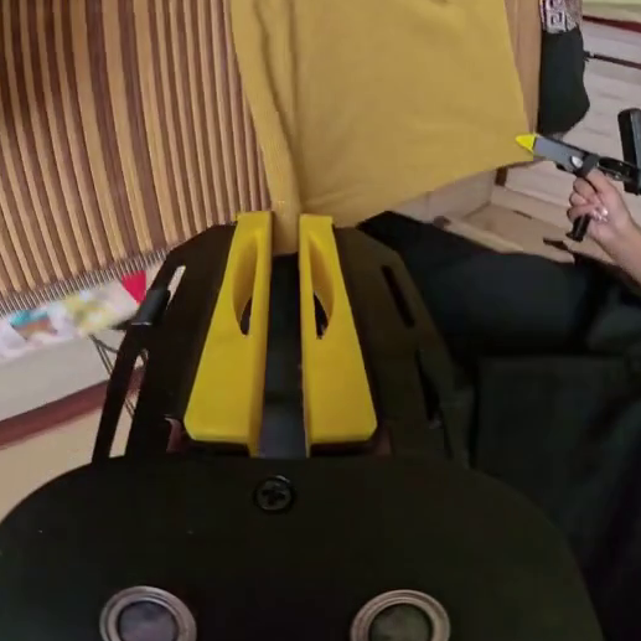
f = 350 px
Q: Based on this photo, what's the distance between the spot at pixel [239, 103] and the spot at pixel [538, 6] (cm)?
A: 73.6
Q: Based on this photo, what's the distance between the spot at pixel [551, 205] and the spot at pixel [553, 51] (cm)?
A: 203.8
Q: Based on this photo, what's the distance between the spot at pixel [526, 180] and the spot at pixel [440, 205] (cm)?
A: 93.1
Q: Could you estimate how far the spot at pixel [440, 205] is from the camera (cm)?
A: 196.6
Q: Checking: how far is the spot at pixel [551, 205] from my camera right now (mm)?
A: 2153
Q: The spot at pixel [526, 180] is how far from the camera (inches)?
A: 88.0
